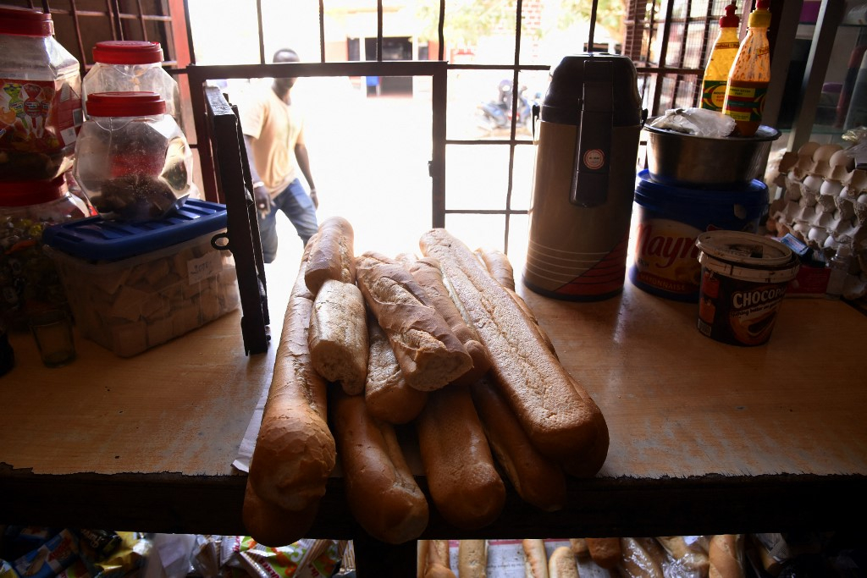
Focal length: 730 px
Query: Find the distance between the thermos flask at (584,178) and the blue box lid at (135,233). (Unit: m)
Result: Roughly 0.628 m.
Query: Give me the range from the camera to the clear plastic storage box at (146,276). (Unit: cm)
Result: Roughly 97.8 cm.
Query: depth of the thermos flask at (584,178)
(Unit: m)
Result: Roughly 1.053 m.
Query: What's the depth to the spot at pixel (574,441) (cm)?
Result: Roughly 74.4 cm.
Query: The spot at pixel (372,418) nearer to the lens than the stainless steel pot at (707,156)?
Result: Yes.
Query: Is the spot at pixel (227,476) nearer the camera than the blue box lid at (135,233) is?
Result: Yes.
